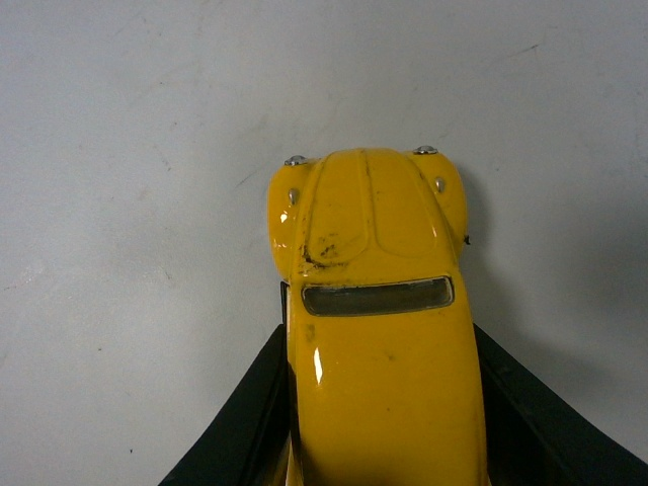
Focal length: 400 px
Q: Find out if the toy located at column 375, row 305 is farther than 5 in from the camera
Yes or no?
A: No
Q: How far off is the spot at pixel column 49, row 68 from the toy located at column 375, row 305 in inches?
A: 5.0 in
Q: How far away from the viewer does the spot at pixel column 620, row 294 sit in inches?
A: 4.4 in
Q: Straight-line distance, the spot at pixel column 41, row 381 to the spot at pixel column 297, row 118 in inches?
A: 4.2 in
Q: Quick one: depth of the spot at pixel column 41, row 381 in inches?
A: 4.5 in
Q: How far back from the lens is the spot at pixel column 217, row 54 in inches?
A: 4.9 in
